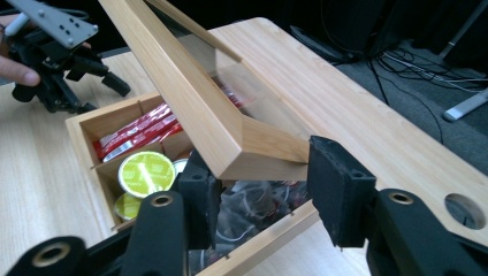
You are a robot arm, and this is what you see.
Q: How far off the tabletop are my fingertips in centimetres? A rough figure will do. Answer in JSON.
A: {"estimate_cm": 20}
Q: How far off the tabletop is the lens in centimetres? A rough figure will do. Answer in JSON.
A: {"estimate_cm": 29}
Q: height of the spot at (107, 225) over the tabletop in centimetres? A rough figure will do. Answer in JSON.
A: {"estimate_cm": 7}
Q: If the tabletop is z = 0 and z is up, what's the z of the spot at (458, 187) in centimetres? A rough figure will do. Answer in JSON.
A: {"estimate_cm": 0}
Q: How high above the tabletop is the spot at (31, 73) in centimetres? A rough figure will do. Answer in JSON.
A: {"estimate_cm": 9}
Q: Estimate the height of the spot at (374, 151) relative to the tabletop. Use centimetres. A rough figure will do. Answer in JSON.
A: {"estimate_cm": 0}
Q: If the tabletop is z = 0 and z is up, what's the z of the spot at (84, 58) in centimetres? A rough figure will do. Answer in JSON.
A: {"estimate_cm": 6}
